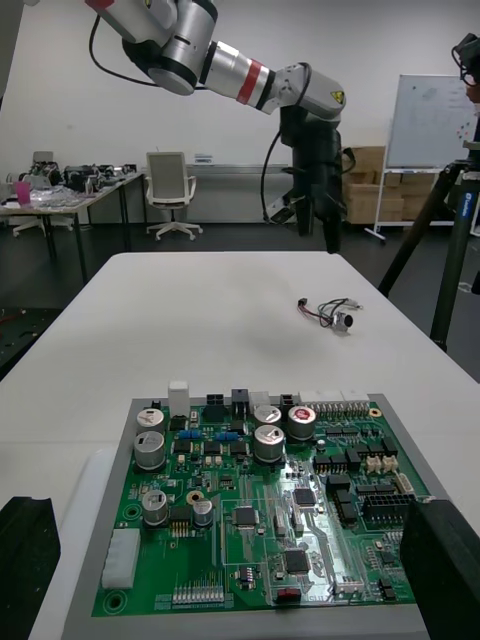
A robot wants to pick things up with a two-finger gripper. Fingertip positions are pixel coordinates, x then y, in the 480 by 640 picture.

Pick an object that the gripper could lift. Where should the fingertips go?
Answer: [[175, 543], [182, 488]]

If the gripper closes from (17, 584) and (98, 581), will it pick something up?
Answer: No

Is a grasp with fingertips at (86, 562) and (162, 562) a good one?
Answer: Yes

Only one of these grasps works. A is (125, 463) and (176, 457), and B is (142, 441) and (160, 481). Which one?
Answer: A

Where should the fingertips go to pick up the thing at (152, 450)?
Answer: [[117, 464], [183, 451]]

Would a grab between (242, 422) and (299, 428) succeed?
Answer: No

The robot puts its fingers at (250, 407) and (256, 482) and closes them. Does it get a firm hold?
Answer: No

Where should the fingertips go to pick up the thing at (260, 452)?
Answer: [[236, 452], [299, 459]]

